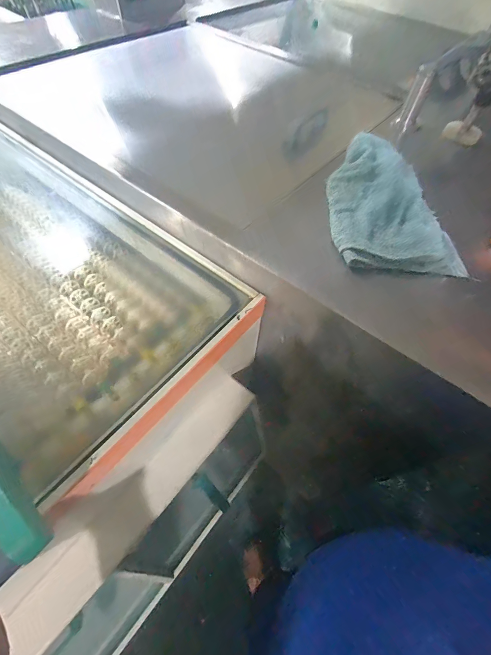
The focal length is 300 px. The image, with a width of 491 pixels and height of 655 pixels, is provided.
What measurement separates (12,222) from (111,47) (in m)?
0.80

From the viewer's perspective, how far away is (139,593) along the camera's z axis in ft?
2.18

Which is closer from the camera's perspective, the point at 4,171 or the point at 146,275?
the point at 146,275

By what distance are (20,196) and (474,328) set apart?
1.06 metres

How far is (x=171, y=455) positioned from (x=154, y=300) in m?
0.30

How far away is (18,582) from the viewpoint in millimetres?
411

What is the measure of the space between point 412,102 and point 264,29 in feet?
4.10

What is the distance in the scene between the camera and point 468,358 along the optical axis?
1.900ft

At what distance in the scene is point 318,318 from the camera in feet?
1.42

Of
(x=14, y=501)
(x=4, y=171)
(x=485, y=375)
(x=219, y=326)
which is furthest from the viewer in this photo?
(x=4, y=171)

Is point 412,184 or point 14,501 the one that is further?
point 412,184

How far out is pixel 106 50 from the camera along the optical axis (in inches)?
42.61

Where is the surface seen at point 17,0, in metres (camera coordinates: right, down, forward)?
(-1.200, -1.725, 1.605)

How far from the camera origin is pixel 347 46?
1000mm

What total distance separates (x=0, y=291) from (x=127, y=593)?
694mm

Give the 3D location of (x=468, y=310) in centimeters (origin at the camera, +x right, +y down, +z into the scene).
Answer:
(40.6, -3.1, 55.4)

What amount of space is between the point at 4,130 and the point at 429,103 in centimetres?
118.4

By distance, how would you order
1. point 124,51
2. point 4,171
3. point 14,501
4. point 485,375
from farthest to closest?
point 124,51 → point 4,171 → point 485,375 → point 14,501

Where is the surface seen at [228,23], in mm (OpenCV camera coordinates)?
(-84, -1474, 1474)

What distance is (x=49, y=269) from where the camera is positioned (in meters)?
0.66

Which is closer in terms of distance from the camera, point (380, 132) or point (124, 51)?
point (380, 132)

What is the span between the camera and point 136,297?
2.074 feet

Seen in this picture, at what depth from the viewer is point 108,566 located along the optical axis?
0.41 metres
